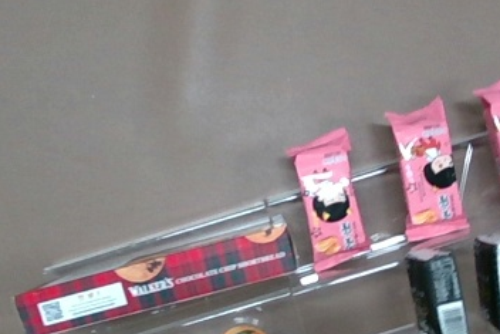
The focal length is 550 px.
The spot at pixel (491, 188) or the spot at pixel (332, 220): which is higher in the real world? The spot at pixel (332, 220)
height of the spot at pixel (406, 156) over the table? 6.6 cm
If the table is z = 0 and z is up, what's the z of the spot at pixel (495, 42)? 0.0 cm
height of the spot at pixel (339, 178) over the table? 6.6 cm
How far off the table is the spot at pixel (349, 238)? 6.3 cm
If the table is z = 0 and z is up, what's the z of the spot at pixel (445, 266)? 14.2 cm
